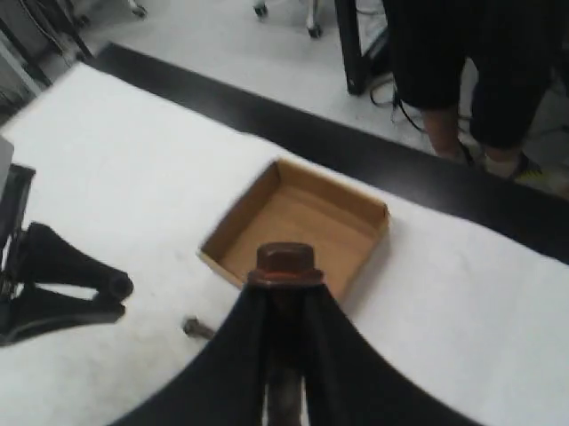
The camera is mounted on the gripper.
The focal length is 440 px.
By how much does the camera's distance to the surface at 352,130 exceed its distance to the surface at 342,300, in cm? Reply in plain English.
The extra depth of the surface at 352,130 over the surface at 342,300 is 13.0 cm.
What's the depth to the rusty bolt at 284,259, in cm? Reply in plain English.
The camera's distance to the rusty bolt at 284,259 comes out to 10.7 cm.
Based on this photo, what's the distance between the surface at 132,139 and the rusty bolt at 284,259, in cm? Reply in plain English.
The estimated distance from the rusty bolt at 284,259 to the surface at 132,139 is 56.3 cm.
What's the camera depth reading for the surface at 68,104, in cm? Reply in plain English.
The z-distance from the camera to the surface at 68,104 is 68.6 cm.
The surface at 163,171 — depth, in cm? Reply in plain English.
Looking through the camera, the surface at 163,171 is about 57.5 cm away.
If I'm looking through this camera, how far away is the surface at 164,39, in cm? Reply in plain English.
Looking through the camera, the surface at 164,39 is about 203.9 cm away.
which one is more distant the surface at 326,365 or the surface at 132,139
Reply in plain English.
As for the surface at 326,365 and the surface at 132,139, the farther away is the surface at 132,139.
